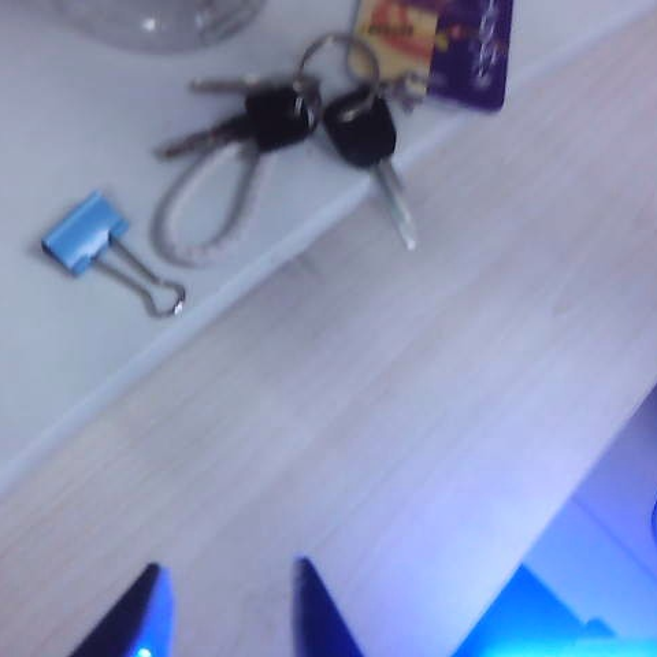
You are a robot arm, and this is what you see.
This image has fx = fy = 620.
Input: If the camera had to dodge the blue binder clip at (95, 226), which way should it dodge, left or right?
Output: Right
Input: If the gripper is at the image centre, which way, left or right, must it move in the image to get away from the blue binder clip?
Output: Right
